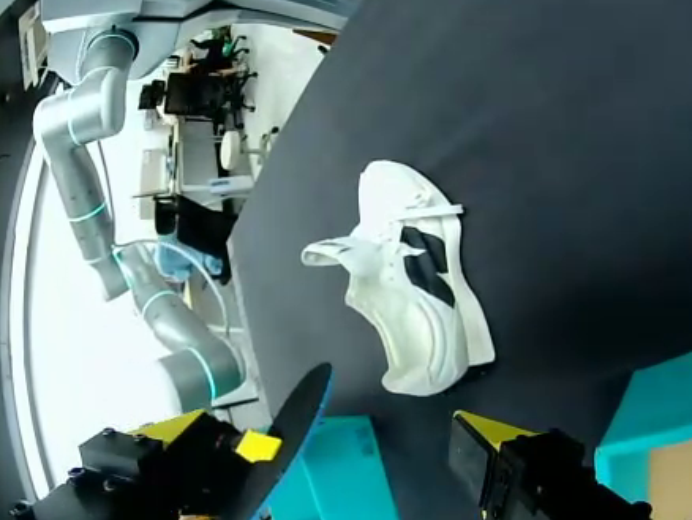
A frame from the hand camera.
Tell me how far it is between point column 403, row 487 and point column 261, row 124. [cm]
Answer: 329.0 cm
How far back from the lens is point column 403, row 487 in cm?
Answer: 45.2 cm
how far apart point column 509, row 119 and point column 119, row 174
[cm]
Answer: 413.8 cm
Given point column 119, row 174 and point column 76, row 256, return the one farther from the camera.
Answer: Point column 119, row 174
